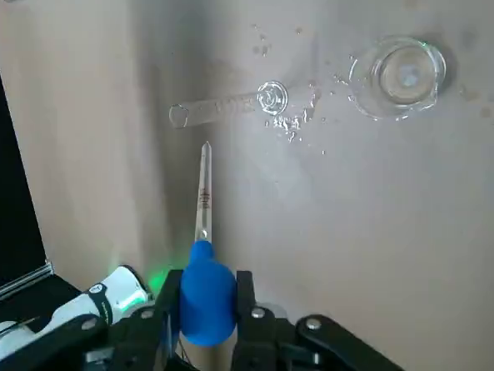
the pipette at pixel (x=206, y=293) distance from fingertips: 0.03 metres.
